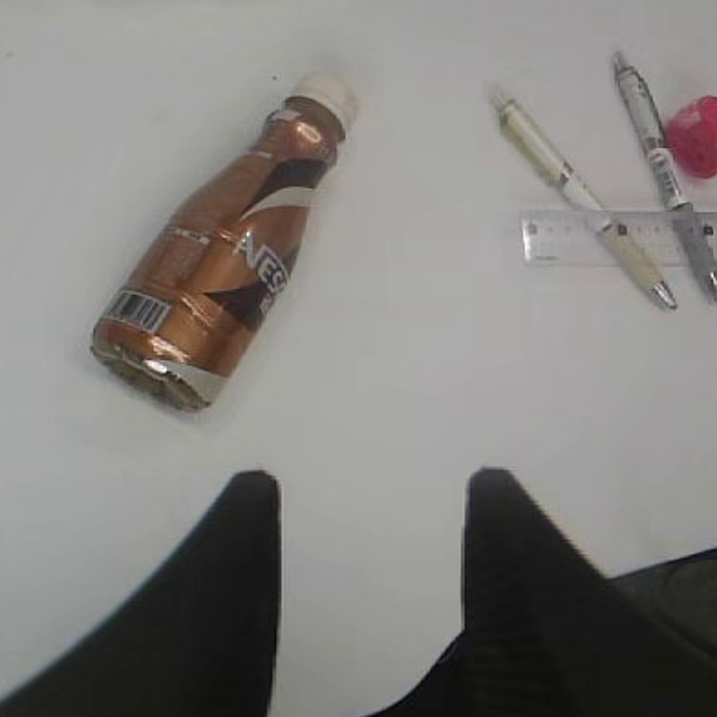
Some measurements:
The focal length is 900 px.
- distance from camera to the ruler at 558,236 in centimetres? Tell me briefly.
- 45.9 centimeters from the camera.
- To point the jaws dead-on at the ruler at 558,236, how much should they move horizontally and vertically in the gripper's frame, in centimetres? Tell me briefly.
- You'd move 9.7 centimeters right and 6.2 centimeters down.
